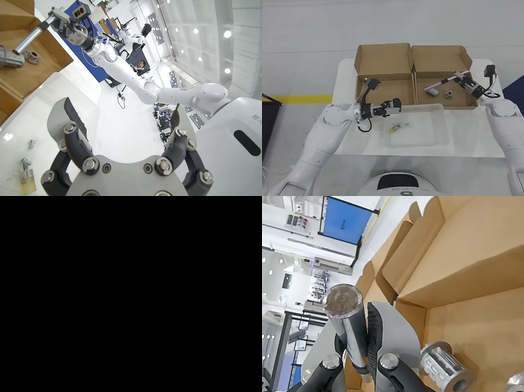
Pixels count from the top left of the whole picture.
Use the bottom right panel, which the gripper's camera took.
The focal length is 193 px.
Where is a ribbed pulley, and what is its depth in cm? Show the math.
Pixel: (447, 368)
Endpoints: (424, 347), (468, 391)
Apparent span = √((468 − 424)² + (391 − 347)²) = 62 px
Real span ≈ 7.5 cm
Distance = focal length × real span ÷ apparent span = 193 × 7.5 ÷ 62 = 23.3 cm
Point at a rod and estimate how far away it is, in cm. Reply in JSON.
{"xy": [348, 339], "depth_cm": 10.1}
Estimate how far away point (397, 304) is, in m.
0.34
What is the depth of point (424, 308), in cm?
35.7
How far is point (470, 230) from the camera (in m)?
0.25
